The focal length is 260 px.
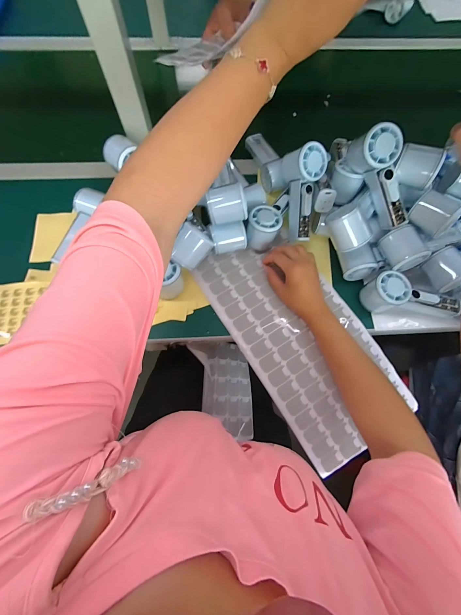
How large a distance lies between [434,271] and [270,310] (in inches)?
11.01

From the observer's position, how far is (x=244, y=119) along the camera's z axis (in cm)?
26.5

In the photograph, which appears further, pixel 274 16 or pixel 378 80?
pixel 378 80

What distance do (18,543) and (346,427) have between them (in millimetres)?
429

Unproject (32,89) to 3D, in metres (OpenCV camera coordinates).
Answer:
(-1.058, -1.168, 1.405)

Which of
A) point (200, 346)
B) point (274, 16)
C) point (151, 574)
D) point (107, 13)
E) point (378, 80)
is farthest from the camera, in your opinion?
point (378, 80)

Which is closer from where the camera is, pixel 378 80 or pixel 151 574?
pixel 151 574

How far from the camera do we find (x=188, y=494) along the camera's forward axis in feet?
0.660

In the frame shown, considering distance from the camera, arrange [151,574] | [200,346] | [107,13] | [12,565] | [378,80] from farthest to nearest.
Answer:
[378,80] > [200,346] > [107,13] > [151,574] > [12,565]

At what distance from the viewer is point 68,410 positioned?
0.495 ft

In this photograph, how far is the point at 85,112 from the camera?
63.53 inches

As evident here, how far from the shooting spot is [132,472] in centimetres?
17.9

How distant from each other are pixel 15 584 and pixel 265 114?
112.9 cm

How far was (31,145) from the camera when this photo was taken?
1.576 meters

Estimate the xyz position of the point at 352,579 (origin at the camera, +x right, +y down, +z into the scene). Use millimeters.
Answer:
(97, 217, 209)

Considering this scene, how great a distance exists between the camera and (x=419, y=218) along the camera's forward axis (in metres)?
0.416

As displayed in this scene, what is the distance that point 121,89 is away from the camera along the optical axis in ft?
1.289

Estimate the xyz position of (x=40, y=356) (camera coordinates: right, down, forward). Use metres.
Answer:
(-0.114, 0.029, 0.157)

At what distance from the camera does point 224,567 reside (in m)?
0.180

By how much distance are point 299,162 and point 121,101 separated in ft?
0.961

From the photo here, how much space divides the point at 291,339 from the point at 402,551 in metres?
0.269

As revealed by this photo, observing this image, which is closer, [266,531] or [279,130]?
[266,531]

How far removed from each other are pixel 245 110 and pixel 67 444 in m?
0.310
